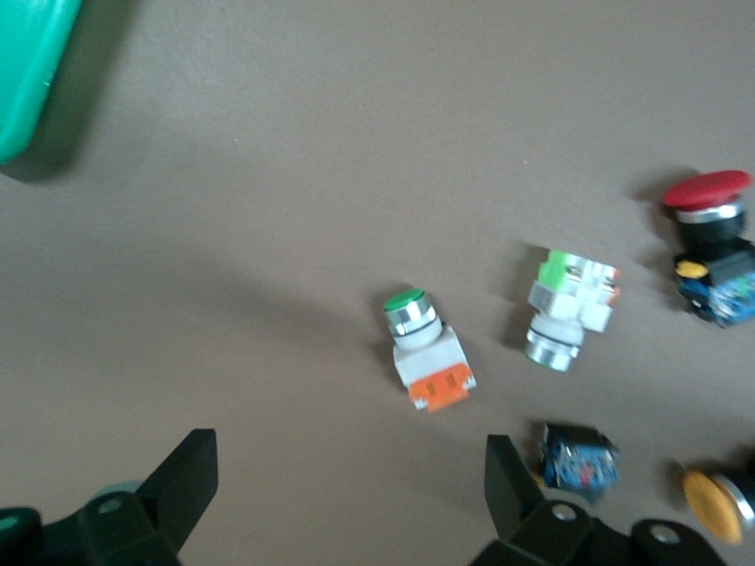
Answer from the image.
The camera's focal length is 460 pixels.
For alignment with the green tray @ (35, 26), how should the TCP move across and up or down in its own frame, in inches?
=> left 6.0 in; up 7.1 in
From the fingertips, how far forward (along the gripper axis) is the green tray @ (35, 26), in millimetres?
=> 66 mm
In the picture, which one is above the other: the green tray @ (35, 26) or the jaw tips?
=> the green tray @ (35, 26)
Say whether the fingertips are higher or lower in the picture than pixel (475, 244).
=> lower
